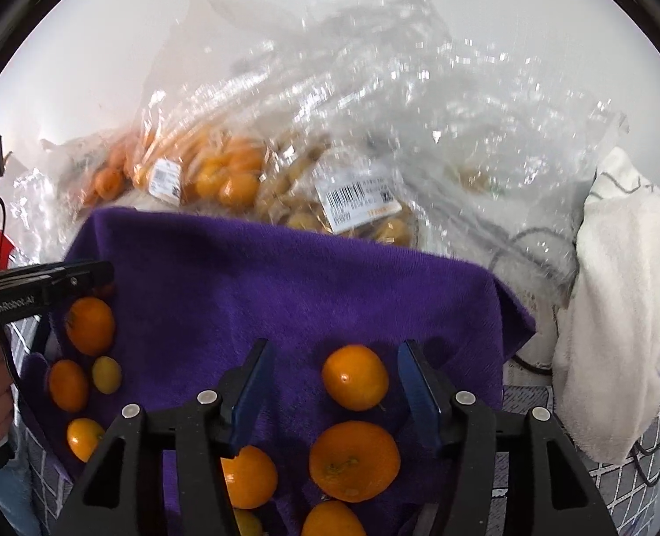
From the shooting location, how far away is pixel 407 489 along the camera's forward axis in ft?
0.305

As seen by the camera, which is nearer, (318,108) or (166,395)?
(166,395)

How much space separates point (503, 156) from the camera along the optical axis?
166 millimetres

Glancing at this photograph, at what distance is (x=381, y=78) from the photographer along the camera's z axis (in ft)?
0.524

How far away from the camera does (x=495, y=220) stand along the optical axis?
0.180 metres

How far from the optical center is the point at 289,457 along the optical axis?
0.373ft

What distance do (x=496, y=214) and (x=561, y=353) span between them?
11.5 centimetres

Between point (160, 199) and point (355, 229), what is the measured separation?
7.79 inches

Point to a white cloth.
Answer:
[613,293]

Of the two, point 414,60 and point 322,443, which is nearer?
point 322,443

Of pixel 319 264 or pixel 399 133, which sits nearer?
pixel 319 264

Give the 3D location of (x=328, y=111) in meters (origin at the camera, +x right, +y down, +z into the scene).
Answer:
(-0.002, -0.120, 0.183)

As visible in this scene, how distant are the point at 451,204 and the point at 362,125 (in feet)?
0.276

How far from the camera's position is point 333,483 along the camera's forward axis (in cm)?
8.7

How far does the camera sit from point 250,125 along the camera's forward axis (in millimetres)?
211

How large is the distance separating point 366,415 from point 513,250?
0.161 m

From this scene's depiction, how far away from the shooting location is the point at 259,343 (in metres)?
0.102

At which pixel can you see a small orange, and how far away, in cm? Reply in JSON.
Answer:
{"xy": [355, 377], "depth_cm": 11.5}

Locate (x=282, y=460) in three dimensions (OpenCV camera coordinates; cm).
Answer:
(-2.5, 9.9, 11.3)
